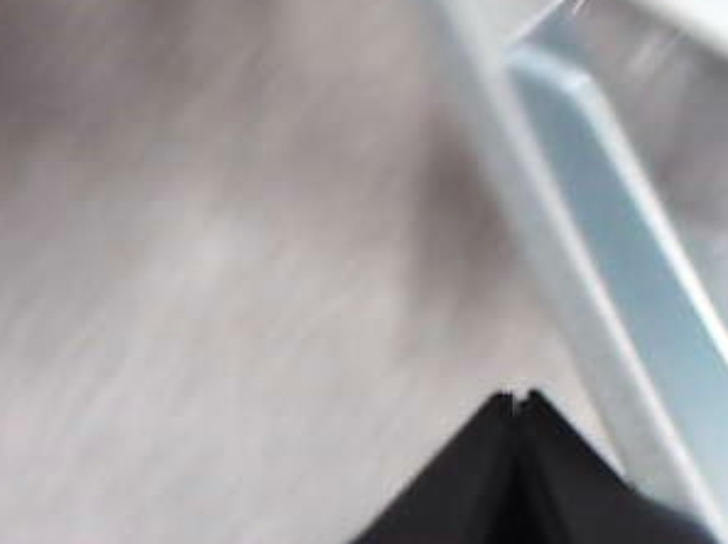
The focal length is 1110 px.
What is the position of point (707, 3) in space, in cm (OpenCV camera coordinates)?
(9.0, -7.0, 28.0)

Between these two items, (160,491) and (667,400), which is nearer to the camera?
(667,400)

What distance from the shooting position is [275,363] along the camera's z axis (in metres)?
0.218

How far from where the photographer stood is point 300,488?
0.224 m

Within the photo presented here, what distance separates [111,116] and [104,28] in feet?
0.047

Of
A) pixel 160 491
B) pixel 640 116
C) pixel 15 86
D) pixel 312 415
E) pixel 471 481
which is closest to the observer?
pixel 471 481

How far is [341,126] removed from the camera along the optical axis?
226mm

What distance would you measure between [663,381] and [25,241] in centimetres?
10.4

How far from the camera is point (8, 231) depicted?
17.9 centimetres

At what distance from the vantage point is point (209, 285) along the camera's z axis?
0.206 meters

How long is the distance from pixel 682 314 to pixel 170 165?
10.0cm

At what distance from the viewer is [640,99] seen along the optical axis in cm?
29.1

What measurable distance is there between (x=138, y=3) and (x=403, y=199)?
7.3 centimetres

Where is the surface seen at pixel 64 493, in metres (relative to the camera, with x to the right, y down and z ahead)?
(-0.047, 0.035, 0.189)

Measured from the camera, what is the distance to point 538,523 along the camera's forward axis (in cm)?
10.5

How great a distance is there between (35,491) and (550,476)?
4.17 inches

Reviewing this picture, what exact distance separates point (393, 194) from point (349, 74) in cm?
2.8

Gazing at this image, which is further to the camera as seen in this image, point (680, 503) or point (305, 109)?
point (305, 109)

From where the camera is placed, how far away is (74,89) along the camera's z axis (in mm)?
185

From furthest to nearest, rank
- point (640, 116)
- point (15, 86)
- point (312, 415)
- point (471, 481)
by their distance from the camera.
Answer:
1. point (640, 116)
2. point (312, 415)
3. point (15, 86)
4. point (471, 481)

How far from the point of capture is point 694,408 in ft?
0.409

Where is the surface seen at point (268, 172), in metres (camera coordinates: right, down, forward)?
(-0.018, -0.019, 0.214)

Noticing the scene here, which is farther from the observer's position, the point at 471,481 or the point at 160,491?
the point at 160,491
